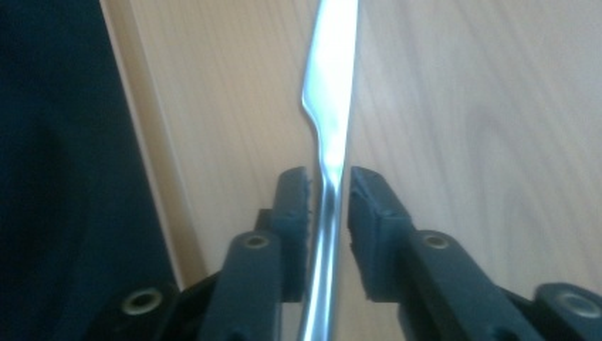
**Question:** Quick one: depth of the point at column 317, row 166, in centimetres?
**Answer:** 12 cm

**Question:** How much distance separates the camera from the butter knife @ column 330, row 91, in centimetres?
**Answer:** 13 cm

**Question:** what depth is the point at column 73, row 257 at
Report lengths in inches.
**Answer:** 6 in

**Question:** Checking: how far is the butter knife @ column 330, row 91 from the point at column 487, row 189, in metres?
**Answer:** 0.08 m

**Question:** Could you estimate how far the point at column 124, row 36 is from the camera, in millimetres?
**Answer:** 142 mm

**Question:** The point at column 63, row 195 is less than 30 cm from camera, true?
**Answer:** Yes

